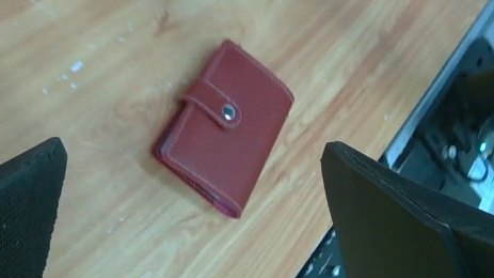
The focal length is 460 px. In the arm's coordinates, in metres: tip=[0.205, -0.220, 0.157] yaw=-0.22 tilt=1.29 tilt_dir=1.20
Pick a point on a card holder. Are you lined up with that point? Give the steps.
Card holder: pixel (214, 144)
Where the gripper would land if lowered vertically: (78, 201)
Error right in the picture: about 0.078 m
Error up in the picture: about 0.040 m
Picture right, in the arm's axes = (cos(yaw), sin(yaw)) = (cos(-0.22), sin(-0.22)) = (0.976, -0.218)
Picture up, in the arm's axes = (-sin(yaw), cos(yaw)) = (0.218, 0.976)
Move = error right * picture right + error up * picture up = 0.078 * (0.976, -0.218) + 0.040 * (0.218, 0.976) = (0.085, 0.022) m
New position = tip + move = (0.205, -0.220) + (0.085, 0.022) = (0.290, -0.198) m
Length of the move = sqrt(0.085^2 + 0.022^2) = 0.088 m
Lined up (within 0.02 m)? 0.088 >= 0.02, so no
